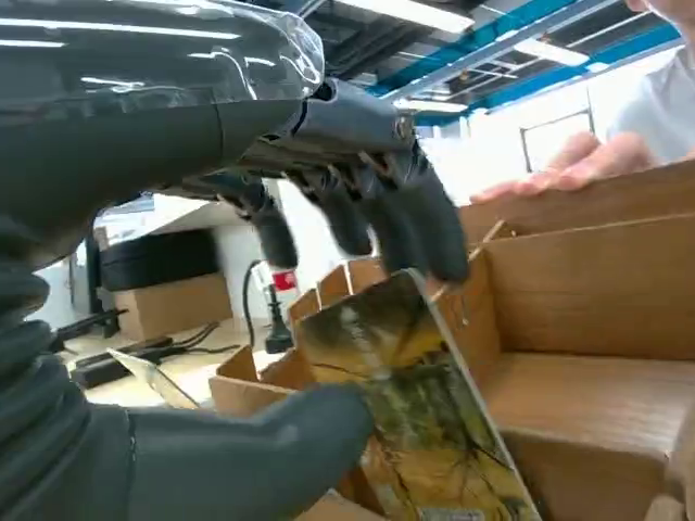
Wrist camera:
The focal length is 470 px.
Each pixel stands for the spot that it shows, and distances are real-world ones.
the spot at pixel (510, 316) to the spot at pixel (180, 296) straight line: 96.3 centimeters
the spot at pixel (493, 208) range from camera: 22.8 centimeters
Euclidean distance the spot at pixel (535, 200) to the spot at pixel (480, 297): 5.2 centimeters
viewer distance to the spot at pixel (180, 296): 105.7 centimeters
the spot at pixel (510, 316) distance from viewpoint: 20.4 centimeters
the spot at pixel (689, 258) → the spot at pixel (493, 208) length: 9.3 centimeters
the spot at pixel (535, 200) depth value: 20.9 centimeters
